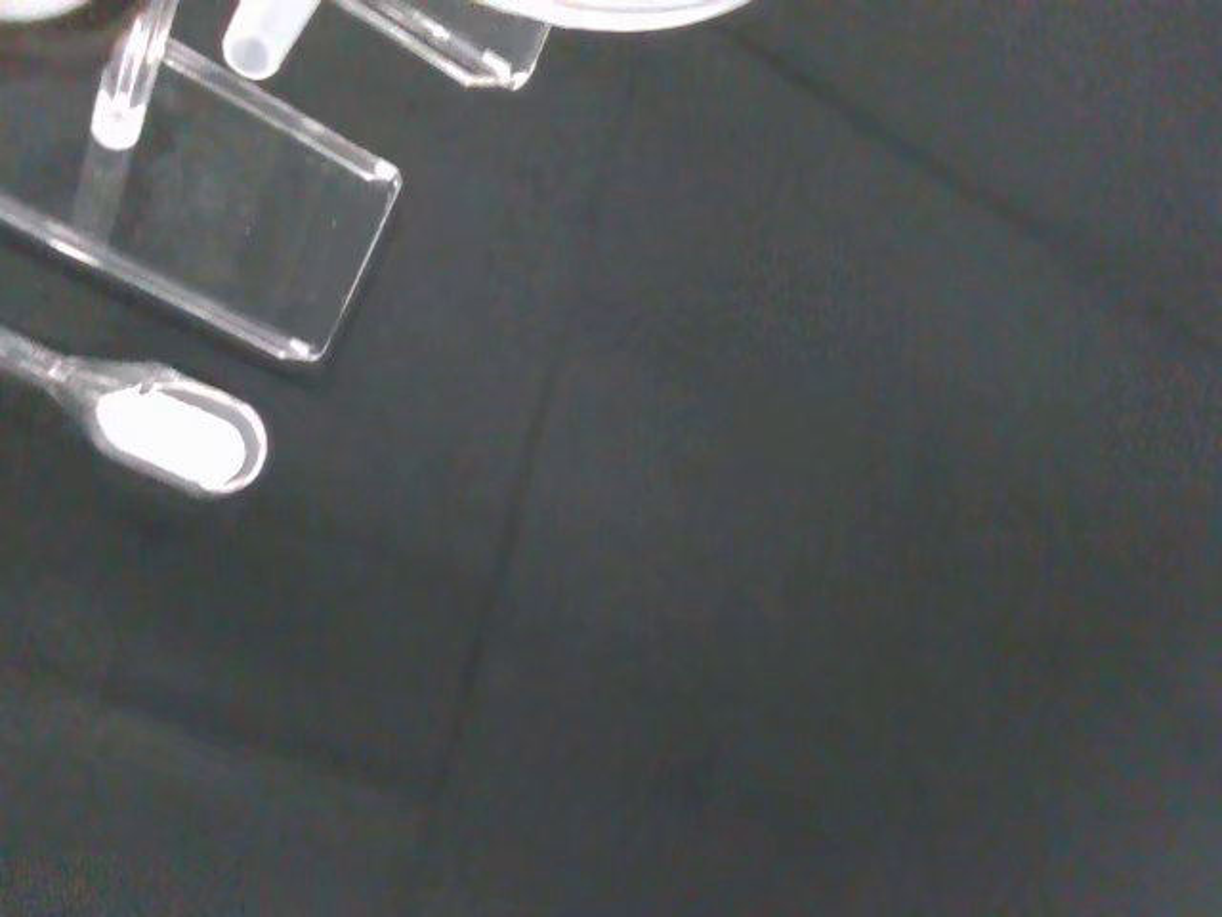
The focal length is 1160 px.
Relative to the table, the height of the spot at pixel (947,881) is 0.0 centimetres.
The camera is 41.9 centimetres above the table.
